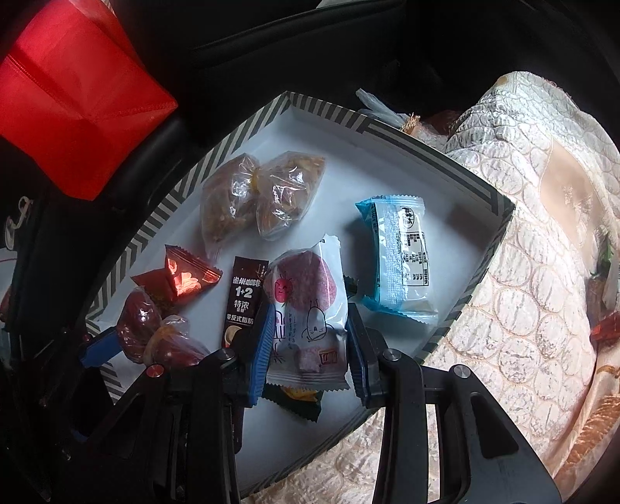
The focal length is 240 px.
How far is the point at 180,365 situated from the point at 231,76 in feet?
0.799

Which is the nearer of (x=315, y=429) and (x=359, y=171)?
(x=315, y=429)

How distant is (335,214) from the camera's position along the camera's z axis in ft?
0.559

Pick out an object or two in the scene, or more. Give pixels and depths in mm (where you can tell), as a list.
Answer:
- tray (457, 182): 132 mm
- wafer packet (399, 259): 124 mm
- coffee sachet (241, 302): 156 mm
- quilt (543, 247)
- bag (76, 100)
- biscuit packet (305, 306): 107 mm

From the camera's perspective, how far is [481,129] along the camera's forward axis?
17.2 cm

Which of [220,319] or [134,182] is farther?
[134,182]

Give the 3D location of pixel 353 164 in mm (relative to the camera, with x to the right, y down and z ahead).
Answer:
(38, -71, 181)

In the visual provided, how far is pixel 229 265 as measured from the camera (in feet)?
0.586

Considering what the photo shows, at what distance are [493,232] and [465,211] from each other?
2.6 centimetres

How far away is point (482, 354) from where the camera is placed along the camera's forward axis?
0.354ft

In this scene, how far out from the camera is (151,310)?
0.110m

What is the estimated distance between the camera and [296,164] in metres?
0.158

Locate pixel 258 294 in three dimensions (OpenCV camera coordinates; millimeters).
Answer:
(-32, 28, 156)

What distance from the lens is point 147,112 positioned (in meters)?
0.163

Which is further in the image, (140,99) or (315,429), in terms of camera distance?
(140,99)

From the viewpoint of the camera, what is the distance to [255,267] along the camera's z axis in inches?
6.51

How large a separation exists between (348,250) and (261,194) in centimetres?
6.9

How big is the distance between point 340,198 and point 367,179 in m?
0.027
